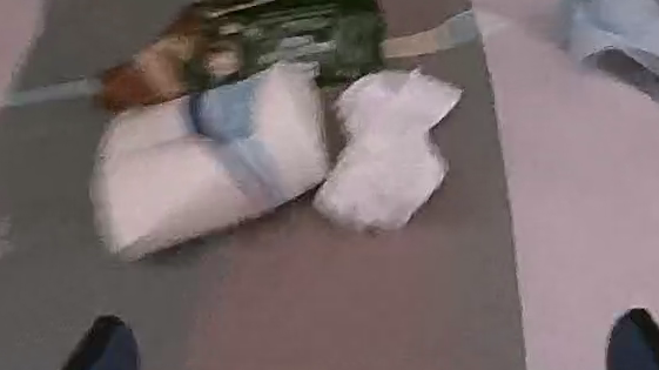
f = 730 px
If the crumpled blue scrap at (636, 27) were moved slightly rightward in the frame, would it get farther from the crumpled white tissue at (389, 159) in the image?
Yes
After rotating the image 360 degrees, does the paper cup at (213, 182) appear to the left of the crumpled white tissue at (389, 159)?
Yes
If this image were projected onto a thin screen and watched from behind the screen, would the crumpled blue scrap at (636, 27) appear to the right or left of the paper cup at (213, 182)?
Left
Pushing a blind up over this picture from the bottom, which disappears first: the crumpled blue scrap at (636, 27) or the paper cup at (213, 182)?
The paper cup
